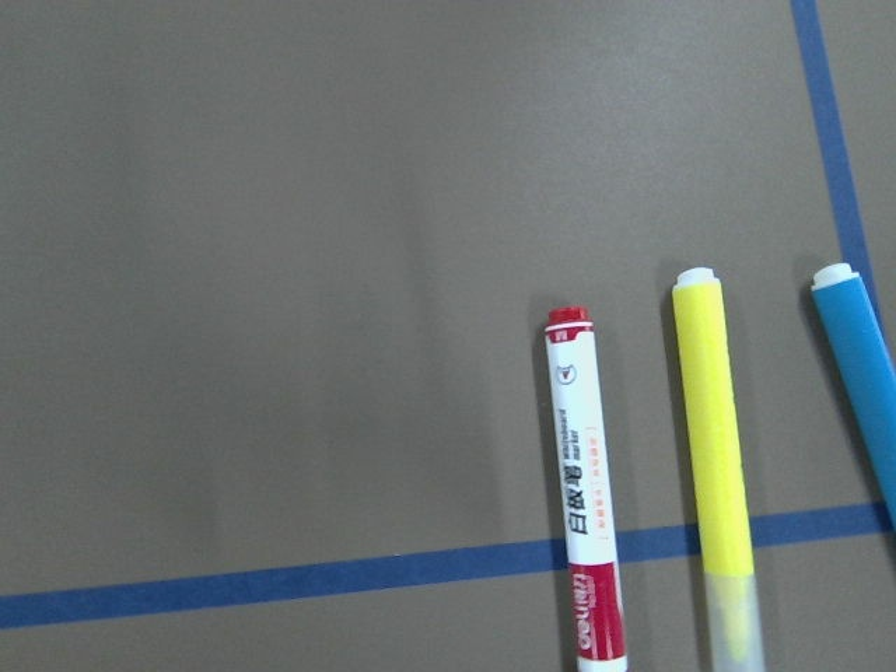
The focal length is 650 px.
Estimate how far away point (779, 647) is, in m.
0.210
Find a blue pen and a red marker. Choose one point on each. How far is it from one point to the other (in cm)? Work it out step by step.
Blue pen: pixel (837, 290), depth: about 21.4 cm
Red marker: pixel (592, 556), depth: about 19.9 cm
Offset across the image: about 11.8 cm
Depth offset = 21.4 - 19.9 = 1.5 cm
Total distance = sqrt(offset across the image^2 + depth offset^2) = sqrt(11.8^2 + 1.5^2) = 11.9 cm
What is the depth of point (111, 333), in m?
0.211
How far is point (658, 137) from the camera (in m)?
0.230
